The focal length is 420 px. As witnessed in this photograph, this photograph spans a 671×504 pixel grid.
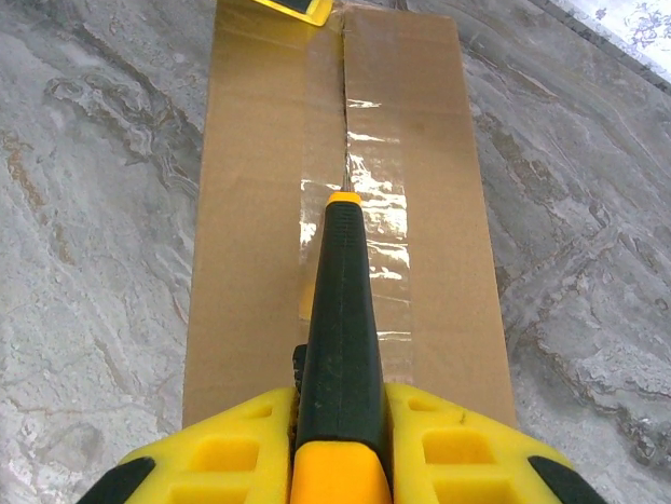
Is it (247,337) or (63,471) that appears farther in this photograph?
(63,471)

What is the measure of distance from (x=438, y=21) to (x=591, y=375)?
32.5 centimetres

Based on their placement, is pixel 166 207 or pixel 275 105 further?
pixel 166 207

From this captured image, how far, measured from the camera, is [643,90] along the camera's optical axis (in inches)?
19.68

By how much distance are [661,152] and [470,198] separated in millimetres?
424

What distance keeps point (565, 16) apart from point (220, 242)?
560 mm

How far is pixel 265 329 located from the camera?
16.1 centimetres

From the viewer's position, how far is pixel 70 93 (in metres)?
0.349

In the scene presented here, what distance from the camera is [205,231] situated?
16.8cm

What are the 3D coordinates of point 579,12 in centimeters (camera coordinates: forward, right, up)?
(51.3, 30.0, 29.4)

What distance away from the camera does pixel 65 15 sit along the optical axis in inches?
14.56

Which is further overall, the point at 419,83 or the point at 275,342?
the point at 419,83

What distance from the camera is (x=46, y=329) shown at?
29.4 cm

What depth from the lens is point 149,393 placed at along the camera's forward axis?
0.296m

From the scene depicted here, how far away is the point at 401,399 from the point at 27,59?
0.427 meters

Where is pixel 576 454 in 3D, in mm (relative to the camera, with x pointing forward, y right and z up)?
(347, 200, -169)

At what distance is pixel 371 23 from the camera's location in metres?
0.219
